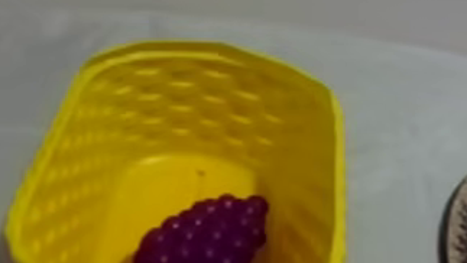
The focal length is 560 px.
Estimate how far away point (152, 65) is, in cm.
42.0
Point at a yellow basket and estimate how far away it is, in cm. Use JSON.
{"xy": [71, 174], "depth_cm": 38.2}
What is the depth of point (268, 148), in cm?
45.3
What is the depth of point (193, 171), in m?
0.47
